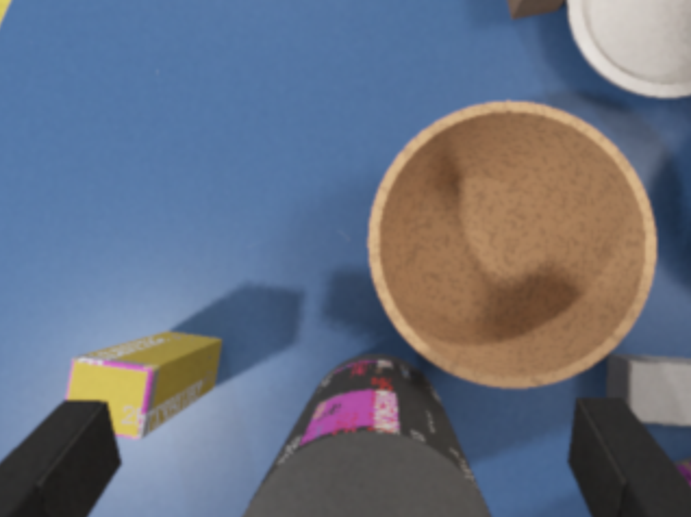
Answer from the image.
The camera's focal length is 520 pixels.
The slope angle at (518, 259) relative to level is 0 degrees.
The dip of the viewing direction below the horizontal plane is 86 degrees.
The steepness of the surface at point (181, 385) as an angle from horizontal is 90 degrees.
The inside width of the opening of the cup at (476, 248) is 7.2 cm.
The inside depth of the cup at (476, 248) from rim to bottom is 4.9 cm.
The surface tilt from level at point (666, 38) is 0 degrees.
